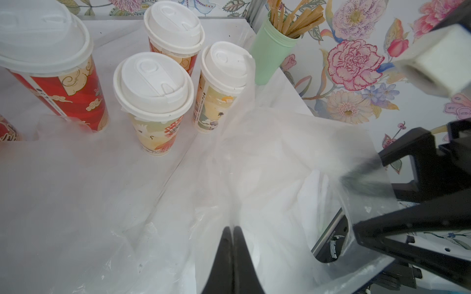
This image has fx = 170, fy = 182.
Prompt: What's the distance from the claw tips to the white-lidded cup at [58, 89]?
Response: Around 252 mm to the white-lidded cup at [58, 89].

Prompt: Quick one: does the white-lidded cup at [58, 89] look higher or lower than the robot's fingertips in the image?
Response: The white-lidded cup at [58, 89] is higher in the image.

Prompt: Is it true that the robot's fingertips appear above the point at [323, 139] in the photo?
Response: No.

